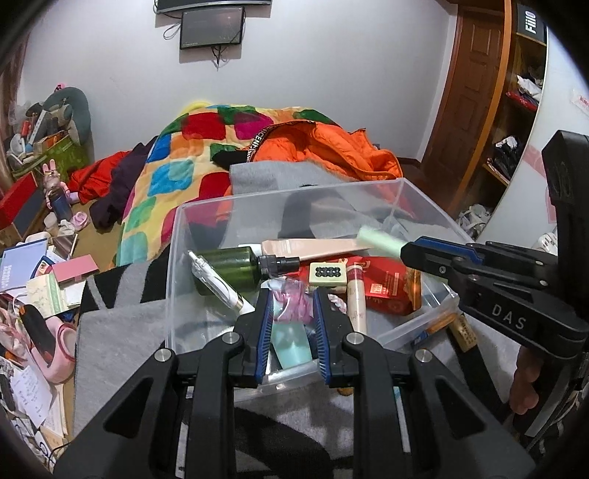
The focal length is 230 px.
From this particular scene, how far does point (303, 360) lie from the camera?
130 mm

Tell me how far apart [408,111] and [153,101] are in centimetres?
218.3

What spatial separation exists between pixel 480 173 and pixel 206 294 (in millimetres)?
1590

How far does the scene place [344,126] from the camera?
174.0 cm

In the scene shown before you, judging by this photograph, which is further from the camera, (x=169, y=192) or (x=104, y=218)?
(x=104, y=218)

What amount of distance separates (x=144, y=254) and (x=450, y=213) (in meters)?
1.60

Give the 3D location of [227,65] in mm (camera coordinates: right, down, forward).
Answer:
(-451, -1152, 1138)

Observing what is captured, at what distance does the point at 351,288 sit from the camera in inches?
7.41

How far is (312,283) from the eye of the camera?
19.1 centimetres

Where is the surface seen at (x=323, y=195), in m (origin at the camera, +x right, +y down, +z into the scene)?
(0.029, -0.043, 0.225)

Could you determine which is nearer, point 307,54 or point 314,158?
point 314,158

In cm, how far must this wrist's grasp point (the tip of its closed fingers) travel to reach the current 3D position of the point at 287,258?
7.6

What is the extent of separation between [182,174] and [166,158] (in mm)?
111

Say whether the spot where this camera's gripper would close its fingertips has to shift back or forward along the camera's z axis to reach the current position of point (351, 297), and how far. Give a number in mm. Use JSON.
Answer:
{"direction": "forward", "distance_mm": 53}

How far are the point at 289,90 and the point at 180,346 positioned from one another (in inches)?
68.17

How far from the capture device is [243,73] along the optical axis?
3.990 feet

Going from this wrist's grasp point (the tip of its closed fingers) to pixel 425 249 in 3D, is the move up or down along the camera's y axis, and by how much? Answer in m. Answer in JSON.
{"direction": "up", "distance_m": 0.027}

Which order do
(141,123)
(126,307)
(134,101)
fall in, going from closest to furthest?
(126,307), (134,101), (141,123)

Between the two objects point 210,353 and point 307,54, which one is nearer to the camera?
point 210,353

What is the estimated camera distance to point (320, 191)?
8.64 inches

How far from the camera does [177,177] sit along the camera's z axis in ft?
1.71

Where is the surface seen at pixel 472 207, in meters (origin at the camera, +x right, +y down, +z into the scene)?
(1.232, -0.211, 1.208)

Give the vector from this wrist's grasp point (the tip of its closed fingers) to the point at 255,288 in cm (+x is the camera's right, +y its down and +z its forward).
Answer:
(-3.4, 1.0, 6.3)

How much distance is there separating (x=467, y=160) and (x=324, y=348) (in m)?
2.24

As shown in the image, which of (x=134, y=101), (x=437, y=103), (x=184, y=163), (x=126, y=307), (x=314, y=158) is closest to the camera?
(x=126, y=307)

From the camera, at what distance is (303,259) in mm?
225

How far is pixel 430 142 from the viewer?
1919 millimetres
